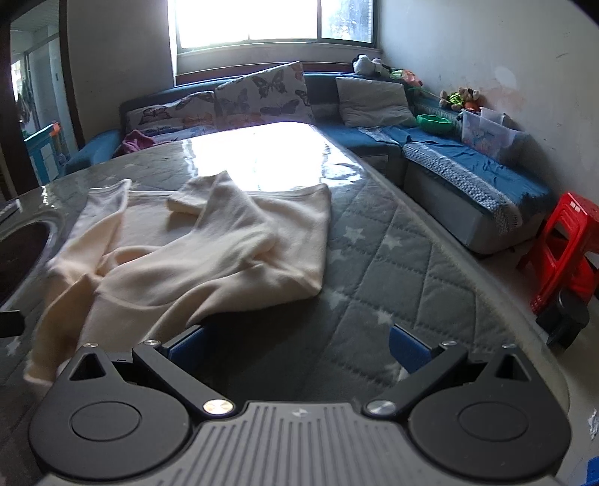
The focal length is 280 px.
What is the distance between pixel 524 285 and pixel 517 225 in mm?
332

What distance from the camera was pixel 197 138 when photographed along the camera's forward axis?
0.563 meters

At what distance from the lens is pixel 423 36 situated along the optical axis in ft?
5.799

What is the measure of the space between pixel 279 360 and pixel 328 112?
2.113m

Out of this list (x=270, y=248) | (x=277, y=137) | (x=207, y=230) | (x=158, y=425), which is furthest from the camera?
(x=277, y=137)

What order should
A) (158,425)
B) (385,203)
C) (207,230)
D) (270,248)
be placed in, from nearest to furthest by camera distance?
(158,425) < (270,248) < (207,230) < (385,203)

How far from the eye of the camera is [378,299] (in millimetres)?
215

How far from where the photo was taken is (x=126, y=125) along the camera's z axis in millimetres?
1468

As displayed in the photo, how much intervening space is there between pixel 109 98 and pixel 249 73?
117.5 centimetres

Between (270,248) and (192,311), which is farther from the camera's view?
(270,248)

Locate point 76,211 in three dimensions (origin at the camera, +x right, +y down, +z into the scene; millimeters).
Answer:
(-368, -79, 346)

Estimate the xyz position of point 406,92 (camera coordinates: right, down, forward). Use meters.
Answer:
(0.923, -1.435, 1.962)

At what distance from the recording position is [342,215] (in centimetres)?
30.5

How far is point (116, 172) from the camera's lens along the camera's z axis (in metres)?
0.448

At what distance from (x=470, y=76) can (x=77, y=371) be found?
252.0cm

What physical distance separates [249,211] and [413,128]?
199.2cm

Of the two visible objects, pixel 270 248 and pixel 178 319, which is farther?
pixel 270 248

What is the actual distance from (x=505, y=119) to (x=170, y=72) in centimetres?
233.5

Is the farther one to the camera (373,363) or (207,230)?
(207,230)

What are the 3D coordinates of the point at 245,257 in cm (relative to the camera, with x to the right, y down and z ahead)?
(-3.7, -0.1, 18.6)

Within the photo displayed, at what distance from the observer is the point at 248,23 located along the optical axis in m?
1.973

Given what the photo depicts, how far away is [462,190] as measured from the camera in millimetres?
1214

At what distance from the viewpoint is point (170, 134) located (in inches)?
57.63
